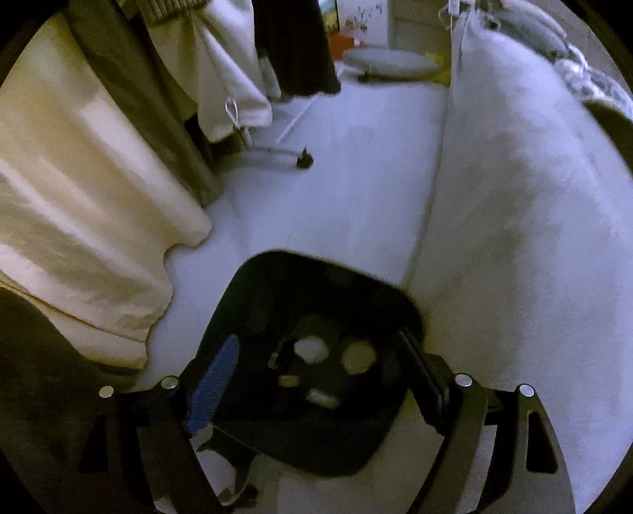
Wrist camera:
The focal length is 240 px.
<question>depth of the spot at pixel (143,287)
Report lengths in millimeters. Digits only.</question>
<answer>489</answer>
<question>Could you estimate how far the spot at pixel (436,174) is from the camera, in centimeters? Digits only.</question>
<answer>61.7</answer>
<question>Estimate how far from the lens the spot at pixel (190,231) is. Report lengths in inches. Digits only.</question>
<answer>22.5</answer>
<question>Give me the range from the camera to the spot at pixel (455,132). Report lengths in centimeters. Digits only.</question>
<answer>42.6</answer>
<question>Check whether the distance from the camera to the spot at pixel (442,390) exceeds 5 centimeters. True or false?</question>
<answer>true</answer>
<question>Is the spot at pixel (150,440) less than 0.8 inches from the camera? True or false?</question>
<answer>false</answer>
